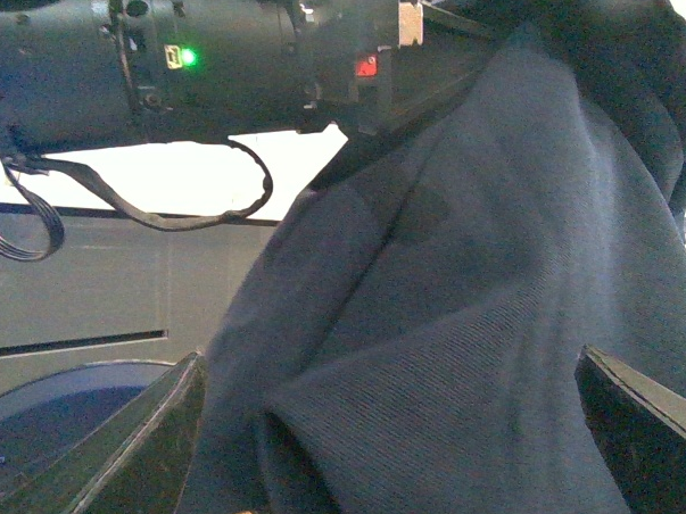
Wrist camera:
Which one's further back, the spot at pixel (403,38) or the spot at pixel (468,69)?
The spot at pixel (468,69) is deeper.
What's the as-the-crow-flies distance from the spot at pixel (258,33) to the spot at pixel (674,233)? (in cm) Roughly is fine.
They're about 17 centimetres apart.
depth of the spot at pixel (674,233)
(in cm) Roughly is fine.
17 centimetres or so.
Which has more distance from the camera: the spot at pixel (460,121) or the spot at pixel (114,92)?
It's the spot at pixel (460,121).
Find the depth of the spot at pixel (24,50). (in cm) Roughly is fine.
The camera is 13 centimetres from the spot at pixel (24,50).
